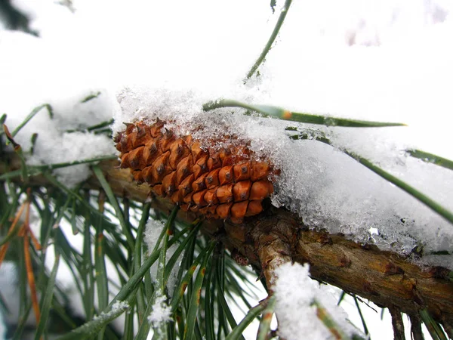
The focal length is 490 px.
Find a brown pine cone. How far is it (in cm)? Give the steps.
Location: (196, 171)
Edges: (115, 140), (267, 196)
Apparent size = √((267 − 115)² + (196 − 140)²) = 162 px
Real size ≈ 5.0 cm
Depth = focal length × real size / apparent size = 490 × 5.0 / 162 = 15.1 cm
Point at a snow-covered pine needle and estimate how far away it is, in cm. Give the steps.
Location: (295, 115)
Edges: (204, 103), (404, 125)
Apparent size = √((404 − 204)² + (125 − 103)²) = 201 px
Real size ≈ 4.8 cm
Depth = focal length × real size / apparent size = 490 × 4.8 / 201 = 11.7 cm
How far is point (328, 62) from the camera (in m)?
0.163
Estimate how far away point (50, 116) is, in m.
0.222
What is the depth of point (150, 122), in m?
0.167
